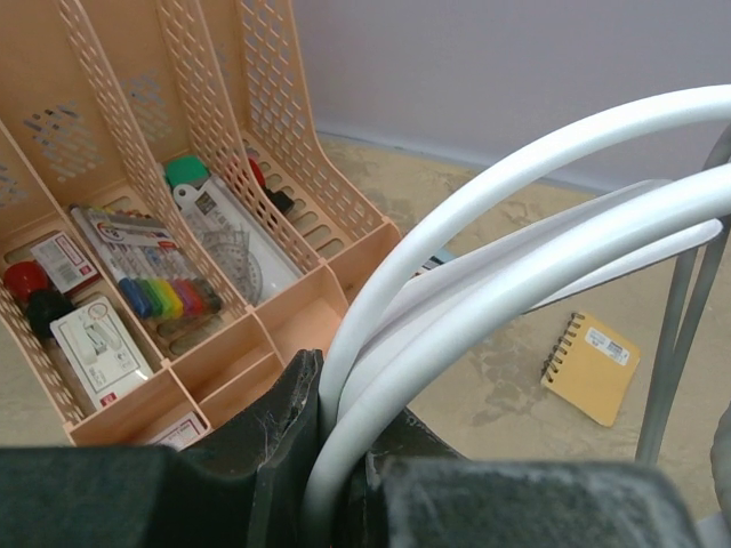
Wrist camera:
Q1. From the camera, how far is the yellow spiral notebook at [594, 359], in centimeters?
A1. About 52.7 cm.

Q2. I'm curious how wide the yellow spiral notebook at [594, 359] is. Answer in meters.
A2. I'd put it at 0.085 m.

